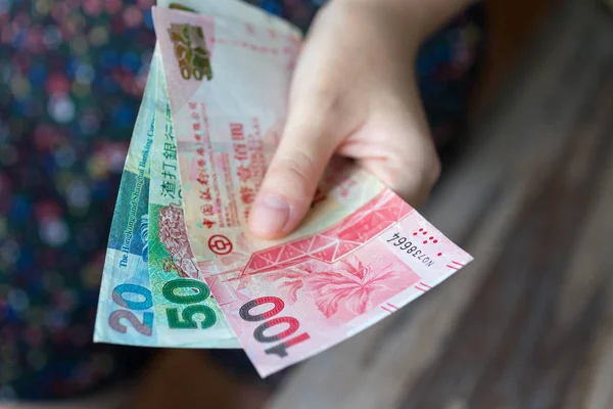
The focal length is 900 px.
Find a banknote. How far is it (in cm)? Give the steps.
Location: (227, 178)
Edge pixels: (166, 9), (359, 328)
Apparent span = sqrt((359 - 166)^2 + (328 - 9)^2) = 373 px
Real span: about 12.3 cm
Depth = focal length * real span / apparent span = 900 * 12.3 / 373 = 29.7 cm
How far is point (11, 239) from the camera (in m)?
0.38
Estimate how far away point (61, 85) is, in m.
0.36
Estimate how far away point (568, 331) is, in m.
0.37
